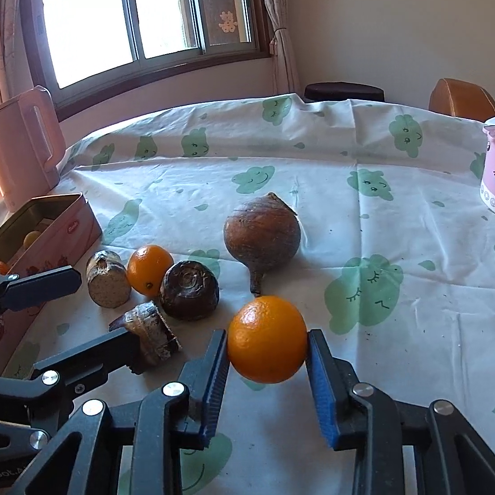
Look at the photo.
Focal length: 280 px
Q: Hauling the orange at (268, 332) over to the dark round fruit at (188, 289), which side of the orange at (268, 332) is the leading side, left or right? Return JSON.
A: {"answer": "left"}
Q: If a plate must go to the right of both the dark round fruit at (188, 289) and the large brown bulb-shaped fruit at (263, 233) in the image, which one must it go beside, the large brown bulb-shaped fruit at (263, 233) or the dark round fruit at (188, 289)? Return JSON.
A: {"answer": "the large brown bulb-shaped fruit"}
